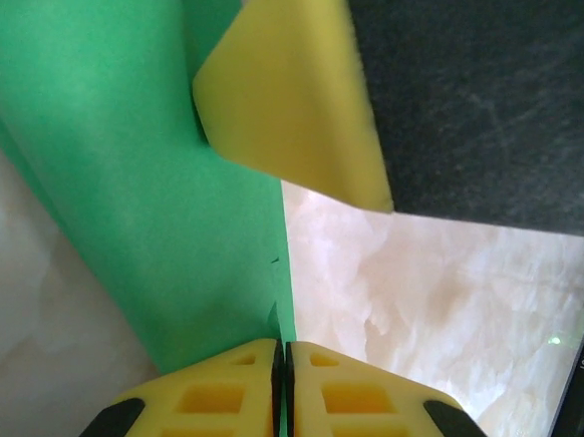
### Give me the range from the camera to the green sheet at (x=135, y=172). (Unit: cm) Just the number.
7.0

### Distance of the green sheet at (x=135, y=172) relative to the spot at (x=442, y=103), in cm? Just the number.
5.1

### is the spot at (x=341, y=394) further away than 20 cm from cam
No

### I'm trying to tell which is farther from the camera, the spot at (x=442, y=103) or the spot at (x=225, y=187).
spot at (x=225, y=187)

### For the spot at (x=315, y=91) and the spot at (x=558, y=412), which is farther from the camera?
spot at (x=558, y=412)

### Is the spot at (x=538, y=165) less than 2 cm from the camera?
No

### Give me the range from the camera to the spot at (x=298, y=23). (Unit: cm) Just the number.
4.6

